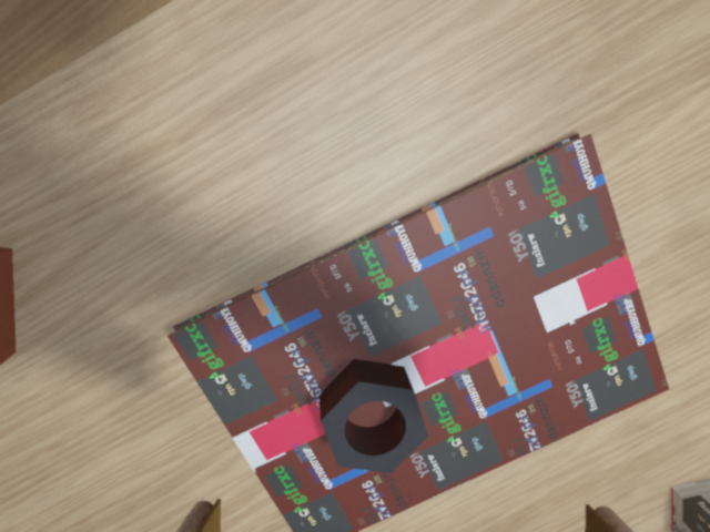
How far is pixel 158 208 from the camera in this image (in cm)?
20.3

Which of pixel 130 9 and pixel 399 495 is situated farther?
pixel 399 495

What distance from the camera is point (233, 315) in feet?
0.679

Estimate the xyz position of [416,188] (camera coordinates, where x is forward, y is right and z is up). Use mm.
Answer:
(211, 25, 31)

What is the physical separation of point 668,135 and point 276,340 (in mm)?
183

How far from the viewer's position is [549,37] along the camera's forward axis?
0.199 m

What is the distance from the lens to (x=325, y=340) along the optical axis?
0.214 m

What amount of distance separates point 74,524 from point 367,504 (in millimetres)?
136

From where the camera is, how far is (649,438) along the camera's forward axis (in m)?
0.257

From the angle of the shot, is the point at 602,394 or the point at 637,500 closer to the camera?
the point at 602,394

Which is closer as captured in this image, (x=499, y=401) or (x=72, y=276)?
(x=72, y=276)

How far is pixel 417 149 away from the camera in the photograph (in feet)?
0.677

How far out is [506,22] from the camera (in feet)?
0.644

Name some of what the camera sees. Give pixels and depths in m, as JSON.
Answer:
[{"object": "nut", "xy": [375, 439], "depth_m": 0.218}, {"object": "book", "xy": [467, 326], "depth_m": 0.219}]

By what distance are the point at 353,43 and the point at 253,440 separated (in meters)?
0.167

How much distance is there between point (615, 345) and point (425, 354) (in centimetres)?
8.5

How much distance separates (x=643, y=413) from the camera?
0.252 m

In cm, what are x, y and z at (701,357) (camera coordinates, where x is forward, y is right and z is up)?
(24.7, 16.6, -4.4)
